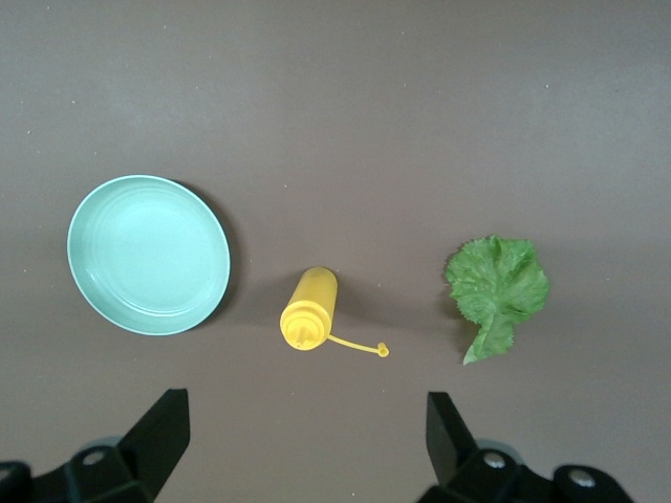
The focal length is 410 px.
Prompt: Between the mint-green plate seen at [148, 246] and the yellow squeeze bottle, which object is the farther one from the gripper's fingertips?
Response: mint-green plate

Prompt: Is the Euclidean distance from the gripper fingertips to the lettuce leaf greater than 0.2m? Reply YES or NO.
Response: YES

